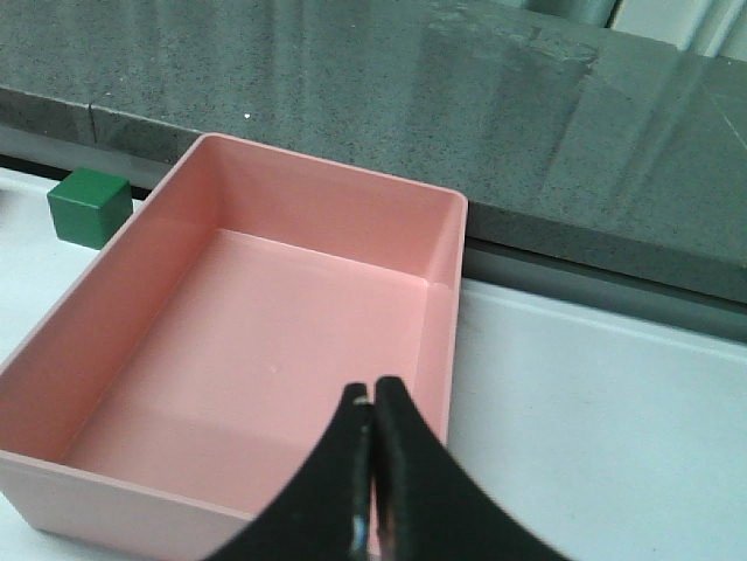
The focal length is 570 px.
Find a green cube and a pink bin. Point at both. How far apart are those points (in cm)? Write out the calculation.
Green cube: at (91, 201), depth ≈ 49.8 cm
Pink bin: at (276, 277), depth ≈ 52.5 cm
Gap in the image plane ≈ 16.7 cm
Depth gap = 52.5 − 49.8 = 2.7 cm
Distance = √(gap in the image plane² + depth gap²) = √(16.7² + 2.7²) = 16.9 cm
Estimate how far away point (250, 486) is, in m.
0.377
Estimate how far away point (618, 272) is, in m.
0.546
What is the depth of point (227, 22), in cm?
71.3
